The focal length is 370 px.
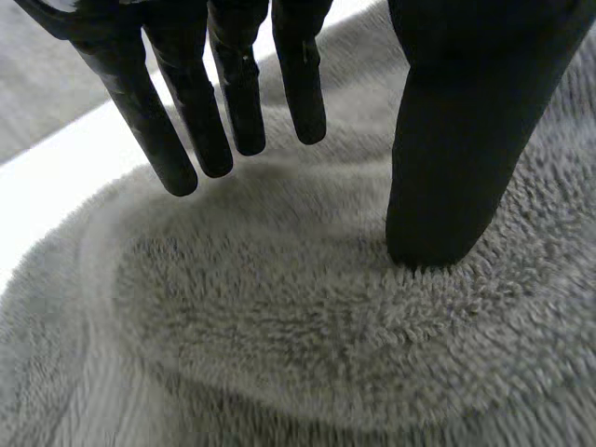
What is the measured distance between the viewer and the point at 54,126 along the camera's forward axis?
55.1cm

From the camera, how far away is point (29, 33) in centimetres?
51.1

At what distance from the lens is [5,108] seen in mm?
502

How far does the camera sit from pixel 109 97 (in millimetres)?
603

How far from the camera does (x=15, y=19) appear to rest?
497 mm

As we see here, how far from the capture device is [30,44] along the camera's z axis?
0.514 meters

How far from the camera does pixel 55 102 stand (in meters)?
0.547

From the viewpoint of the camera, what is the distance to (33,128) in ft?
1.738

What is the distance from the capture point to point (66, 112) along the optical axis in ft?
1.843
